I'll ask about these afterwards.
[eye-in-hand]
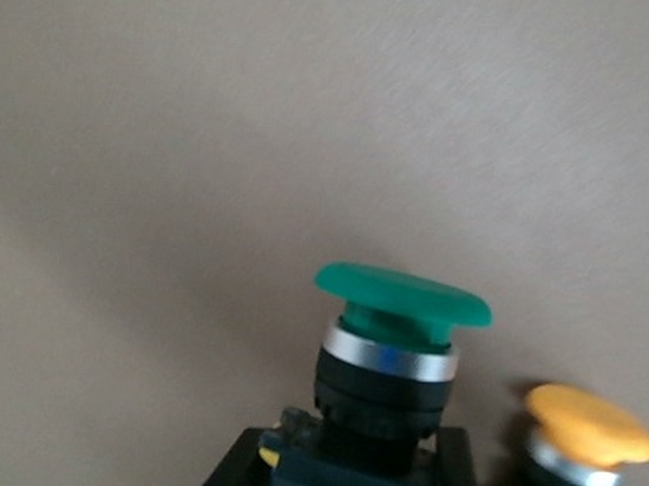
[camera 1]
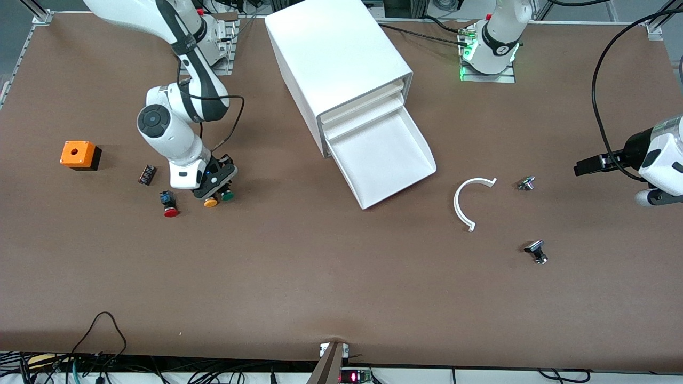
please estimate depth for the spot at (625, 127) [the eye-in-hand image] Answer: 20.4 cm
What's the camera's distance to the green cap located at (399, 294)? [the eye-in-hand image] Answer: 13.7 cm
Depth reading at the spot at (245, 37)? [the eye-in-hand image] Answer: 21.7 cm
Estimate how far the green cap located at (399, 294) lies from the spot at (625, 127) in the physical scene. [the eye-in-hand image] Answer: 11.4 cm
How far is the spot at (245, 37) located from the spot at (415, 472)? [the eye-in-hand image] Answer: 14.5 cm
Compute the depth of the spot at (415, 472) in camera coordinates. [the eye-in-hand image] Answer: 13.9 cm
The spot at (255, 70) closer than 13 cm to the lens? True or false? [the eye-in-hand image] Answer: False
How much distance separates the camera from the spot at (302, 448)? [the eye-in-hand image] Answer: 14.0 cm
